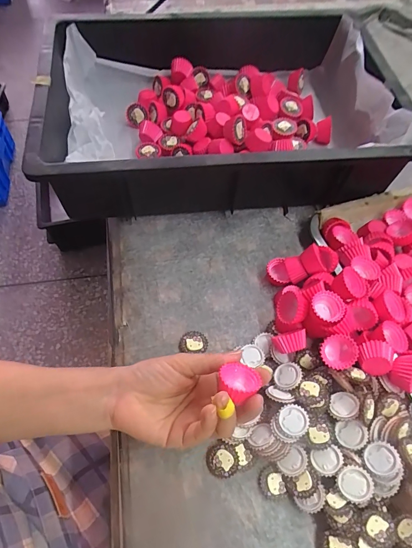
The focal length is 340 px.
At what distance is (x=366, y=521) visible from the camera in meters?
0.265

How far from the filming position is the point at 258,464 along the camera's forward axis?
11.64 inches

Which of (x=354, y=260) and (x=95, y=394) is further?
(x=354, y=260)

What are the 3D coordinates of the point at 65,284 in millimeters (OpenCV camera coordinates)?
(-515, 45, 1232)

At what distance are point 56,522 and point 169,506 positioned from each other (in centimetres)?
13.1

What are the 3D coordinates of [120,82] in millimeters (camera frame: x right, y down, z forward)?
(-144, -315, 610)

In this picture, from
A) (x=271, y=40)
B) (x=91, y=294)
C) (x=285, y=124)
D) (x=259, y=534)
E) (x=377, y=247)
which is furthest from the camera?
(x=91, y=294)

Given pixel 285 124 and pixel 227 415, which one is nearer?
pixel 227 415

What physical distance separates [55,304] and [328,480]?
1.116m

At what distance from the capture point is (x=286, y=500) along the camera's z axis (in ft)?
0.926

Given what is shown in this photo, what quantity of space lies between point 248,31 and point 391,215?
41.5 cm

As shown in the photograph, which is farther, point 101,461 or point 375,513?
point 101,461

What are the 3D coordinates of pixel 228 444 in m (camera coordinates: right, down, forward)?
(0.021, 0.159, 0.298)

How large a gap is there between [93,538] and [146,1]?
0.990 meters

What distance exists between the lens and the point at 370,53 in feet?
1.629

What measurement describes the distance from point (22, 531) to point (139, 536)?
0.094 metres

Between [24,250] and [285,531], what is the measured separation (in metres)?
1.329

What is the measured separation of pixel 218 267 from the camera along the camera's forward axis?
413 mm

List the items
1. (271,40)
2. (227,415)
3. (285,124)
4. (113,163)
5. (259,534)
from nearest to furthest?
1. (227,415)
2. (259,534)
3. (113,163)
4. (285,124)
5. (271,40)

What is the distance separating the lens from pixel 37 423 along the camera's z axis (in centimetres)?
28.6

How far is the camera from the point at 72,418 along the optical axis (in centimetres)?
27.8

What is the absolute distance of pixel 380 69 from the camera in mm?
485

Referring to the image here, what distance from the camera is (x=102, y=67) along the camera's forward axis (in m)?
0.574
